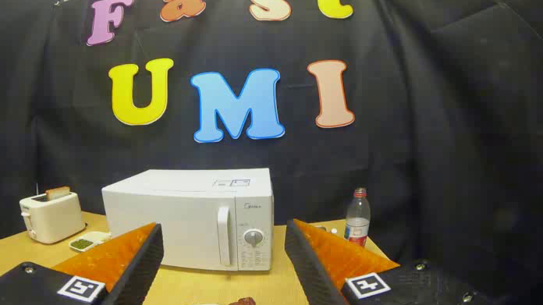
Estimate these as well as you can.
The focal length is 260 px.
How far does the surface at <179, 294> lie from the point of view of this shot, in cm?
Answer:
It's roughly 43.3 cm from the lens.
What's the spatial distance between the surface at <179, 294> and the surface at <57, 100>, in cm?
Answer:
About 112.2 cm.
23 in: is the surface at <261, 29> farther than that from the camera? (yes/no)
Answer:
yes
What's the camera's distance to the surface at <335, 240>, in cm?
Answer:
It's 13.1 cm away.
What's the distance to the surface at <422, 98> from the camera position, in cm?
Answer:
Its depth is about 84.2 cm.
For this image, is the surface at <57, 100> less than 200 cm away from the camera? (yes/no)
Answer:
yes
